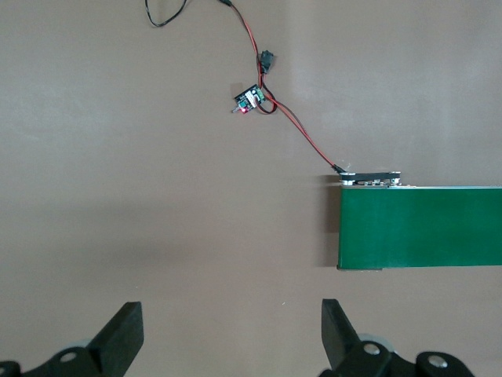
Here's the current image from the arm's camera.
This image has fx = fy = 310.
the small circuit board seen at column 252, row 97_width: 3.6 centimetres
